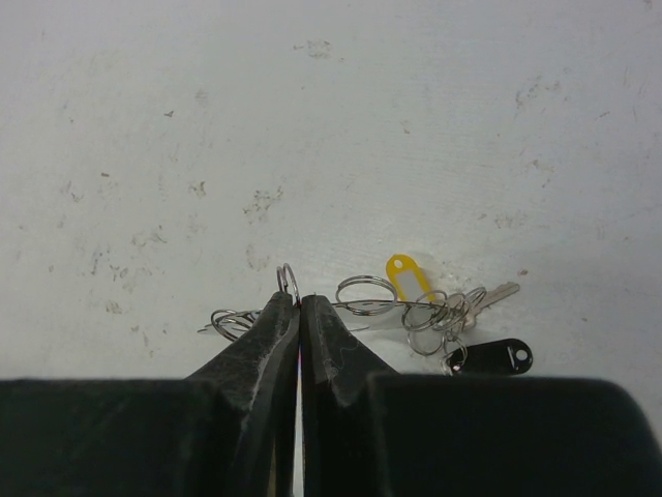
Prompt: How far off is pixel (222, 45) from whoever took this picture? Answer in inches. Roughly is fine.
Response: Looks like 17 inches.

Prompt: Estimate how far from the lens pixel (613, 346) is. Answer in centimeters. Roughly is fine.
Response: It's about 27 centimeters away.

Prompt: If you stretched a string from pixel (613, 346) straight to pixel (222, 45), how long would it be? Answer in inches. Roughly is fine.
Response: Roughly 16 inches in a straight line.

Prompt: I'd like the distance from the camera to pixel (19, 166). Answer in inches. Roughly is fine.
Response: Maybe 20 inches.

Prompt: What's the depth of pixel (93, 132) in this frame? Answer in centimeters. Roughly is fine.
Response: Maybe 47 centimeters.

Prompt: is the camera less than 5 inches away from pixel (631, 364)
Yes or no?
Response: no

